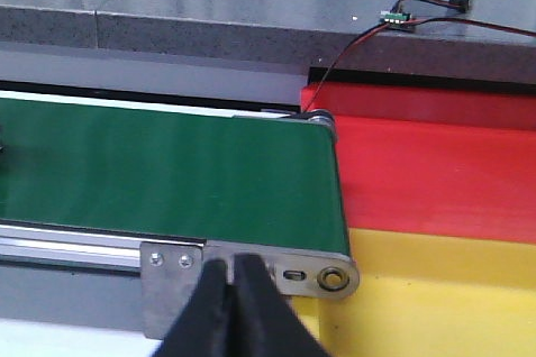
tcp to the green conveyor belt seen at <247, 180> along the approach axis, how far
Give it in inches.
8.5 in from the fingertips.
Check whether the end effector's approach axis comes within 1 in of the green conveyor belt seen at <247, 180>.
no
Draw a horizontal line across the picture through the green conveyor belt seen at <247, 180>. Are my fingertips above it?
No.
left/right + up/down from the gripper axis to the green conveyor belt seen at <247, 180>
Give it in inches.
Move the gripper 0.3 in right and 2.6 in down.
